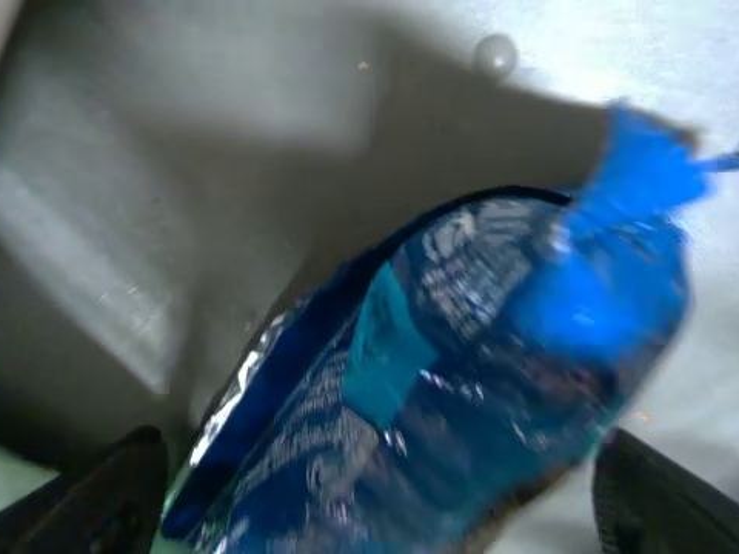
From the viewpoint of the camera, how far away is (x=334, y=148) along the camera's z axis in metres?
0.082

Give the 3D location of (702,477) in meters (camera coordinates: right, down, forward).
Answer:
(0.076, 0.046, 0.112)

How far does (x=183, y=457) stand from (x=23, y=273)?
0.148 ft

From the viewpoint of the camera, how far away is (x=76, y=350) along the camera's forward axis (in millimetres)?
97

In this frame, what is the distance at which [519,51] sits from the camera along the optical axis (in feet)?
0.251

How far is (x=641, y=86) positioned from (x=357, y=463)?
73 mm

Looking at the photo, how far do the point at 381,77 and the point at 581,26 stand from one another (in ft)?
0.103

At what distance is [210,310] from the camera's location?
9.4 centimetres

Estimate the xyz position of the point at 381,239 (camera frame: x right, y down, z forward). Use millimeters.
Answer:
(2, -7, 89)

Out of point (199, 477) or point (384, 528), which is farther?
point (199, 477)

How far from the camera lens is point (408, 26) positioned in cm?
7.5

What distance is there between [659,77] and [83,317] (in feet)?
0.355

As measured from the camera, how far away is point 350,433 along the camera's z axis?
70mm

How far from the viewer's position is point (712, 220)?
8.9 centimetres

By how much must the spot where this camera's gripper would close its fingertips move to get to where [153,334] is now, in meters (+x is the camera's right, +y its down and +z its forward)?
(-0.041, -0.023, 0.001)

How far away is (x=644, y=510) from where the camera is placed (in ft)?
0.234

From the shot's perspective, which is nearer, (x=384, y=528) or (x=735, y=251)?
(x=384, y=528)

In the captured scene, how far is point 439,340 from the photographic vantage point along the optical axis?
0.217 feet

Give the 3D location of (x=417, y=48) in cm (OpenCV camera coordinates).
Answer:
(0.7, -3.5, 7.6)

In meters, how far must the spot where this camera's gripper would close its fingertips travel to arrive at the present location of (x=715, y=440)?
0.078

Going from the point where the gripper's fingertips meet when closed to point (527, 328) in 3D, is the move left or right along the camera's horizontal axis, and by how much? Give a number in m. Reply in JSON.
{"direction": "right", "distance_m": 0.020}

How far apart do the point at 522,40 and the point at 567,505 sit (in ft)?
0.330

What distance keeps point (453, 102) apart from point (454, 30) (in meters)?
0.010
